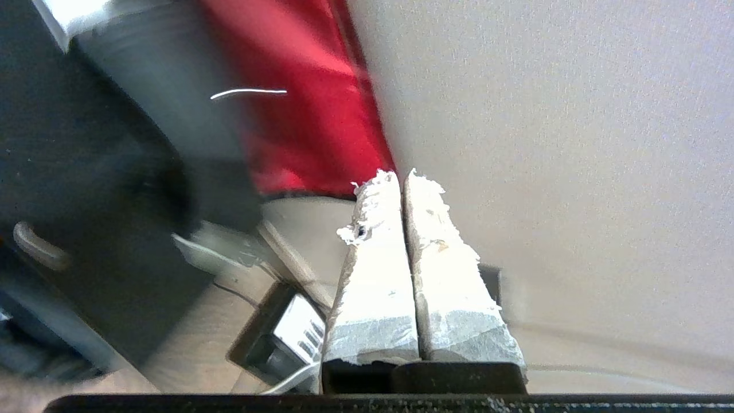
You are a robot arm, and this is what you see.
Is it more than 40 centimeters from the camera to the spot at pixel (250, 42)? No
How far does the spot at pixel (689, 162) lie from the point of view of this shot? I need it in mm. 223 millimeters
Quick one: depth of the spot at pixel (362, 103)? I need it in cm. 29.1 centimeters
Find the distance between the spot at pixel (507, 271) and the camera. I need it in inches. 15.1 inches
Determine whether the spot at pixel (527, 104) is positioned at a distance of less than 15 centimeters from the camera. No
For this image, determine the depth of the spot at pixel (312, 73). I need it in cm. 27.1 centimeters
